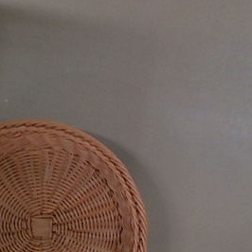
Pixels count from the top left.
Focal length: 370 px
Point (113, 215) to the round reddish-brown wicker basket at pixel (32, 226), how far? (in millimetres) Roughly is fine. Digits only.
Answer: 113
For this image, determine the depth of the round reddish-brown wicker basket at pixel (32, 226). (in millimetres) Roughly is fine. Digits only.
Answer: 508
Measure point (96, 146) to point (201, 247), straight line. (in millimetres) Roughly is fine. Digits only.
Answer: 208
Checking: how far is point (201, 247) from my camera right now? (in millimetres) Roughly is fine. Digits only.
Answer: 502
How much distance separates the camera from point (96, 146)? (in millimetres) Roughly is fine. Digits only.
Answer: 470
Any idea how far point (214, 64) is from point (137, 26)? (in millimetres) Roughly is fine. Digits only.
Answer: 118
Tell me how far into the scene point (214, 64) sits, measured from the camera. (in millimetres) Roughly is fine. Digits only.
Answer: 508
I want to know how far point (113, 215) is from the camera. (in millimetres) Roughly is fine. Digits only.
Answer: 500
